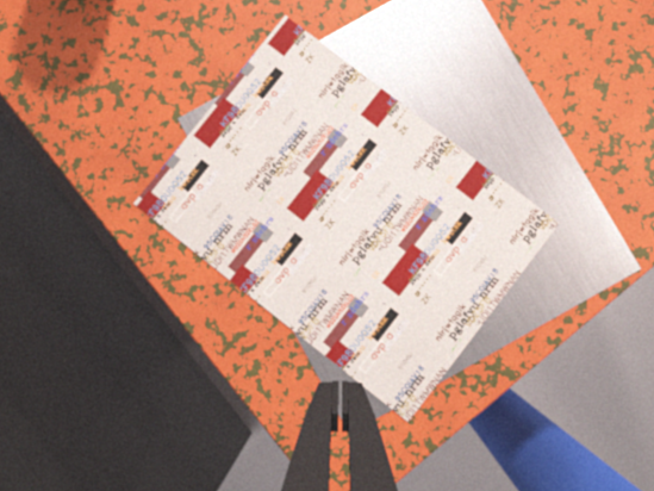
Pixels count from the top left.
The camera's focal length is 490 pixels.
Operator: Camera-to-point at x=366, y=315 range? A rough figure will do.
Robot: about 414 millimeters
Operator: Camera-to-point at x=88, y=242 range? A rough figure will do.
Robot: about 1289 millimeters
Operator: Camera-to-point at x=442, y=150 range? A rough figure will do.
Robot: about 416 millimeters
Operator: Camera-to-point at x=371, y=203 range? A rough figure will do.
Robot: about 418 millimeters
Operator: Camera-to-point at x=182, y=2 range? A rough figure will do.
Robot: about 436 millimeters
Operator: Camera-to-point at x=415, y=140 range? A rough figure will do.
Robot: about 418 millimeters
